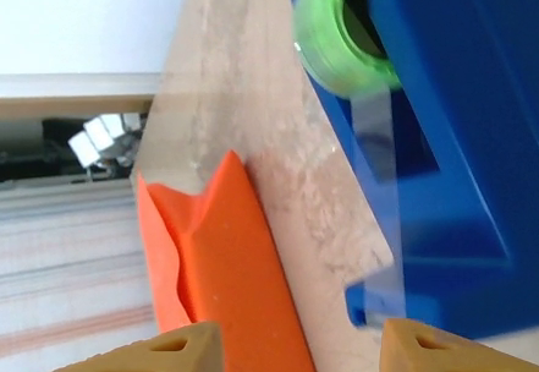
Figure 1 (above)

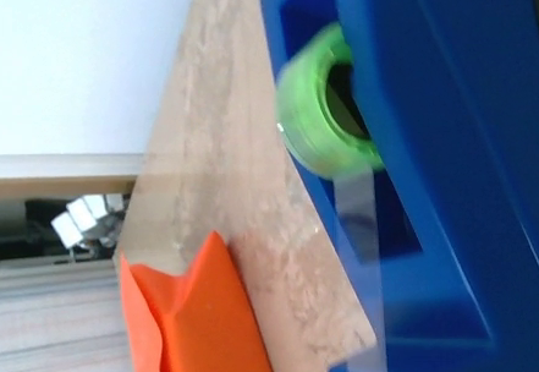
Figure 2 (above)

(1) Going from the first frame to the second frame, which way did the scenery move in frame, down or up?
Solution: down
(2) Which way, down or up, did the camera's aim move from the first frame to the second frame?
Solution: up
